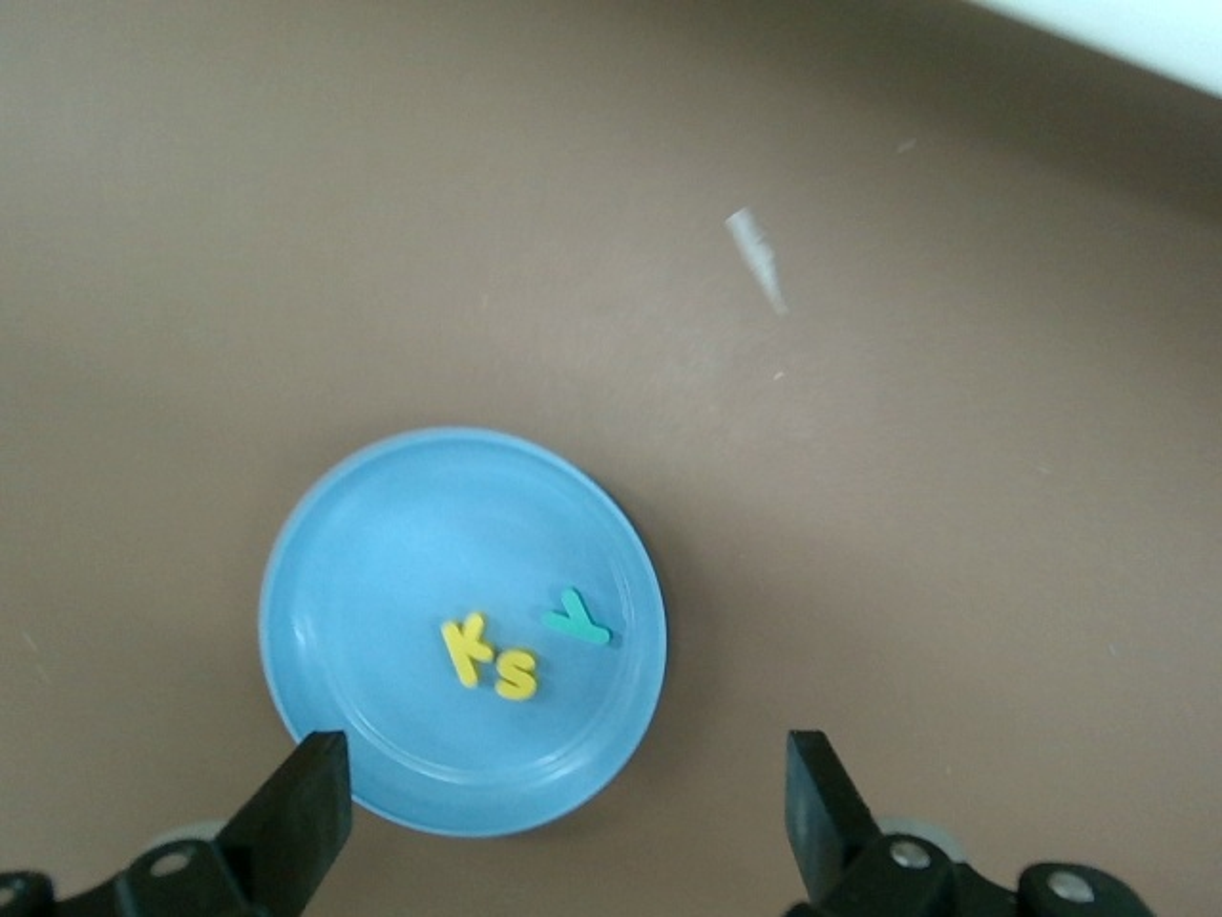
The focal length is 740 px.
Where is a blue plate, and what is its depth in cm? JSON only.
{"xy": [440, 526], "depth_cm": 36.7}
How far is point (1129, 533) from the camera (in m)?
0.358
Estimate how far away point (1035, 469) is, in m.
0.359
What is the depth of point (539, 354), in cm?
36.7
